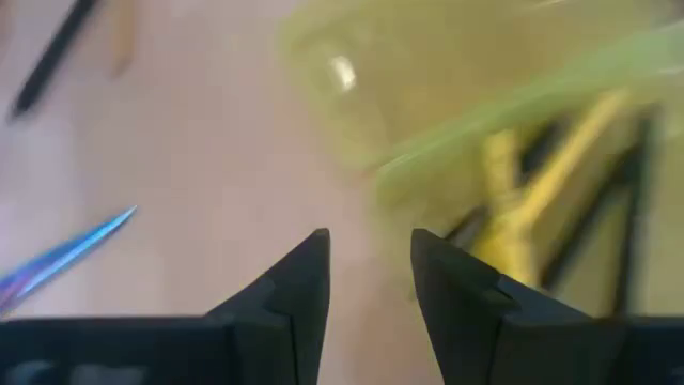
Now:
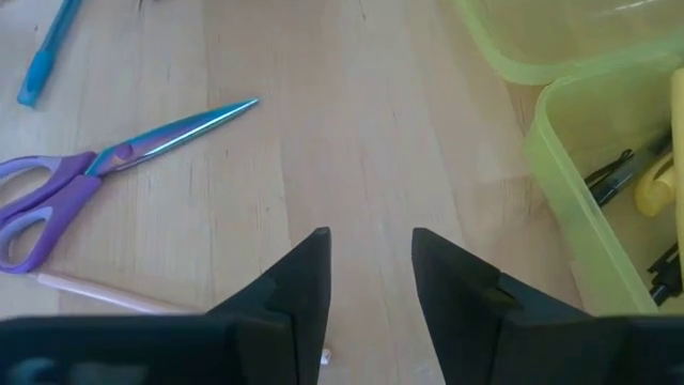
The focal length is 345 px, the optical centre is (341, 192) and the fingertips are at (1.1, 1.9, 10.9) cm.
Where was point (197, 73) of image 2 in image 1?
[76, 188]
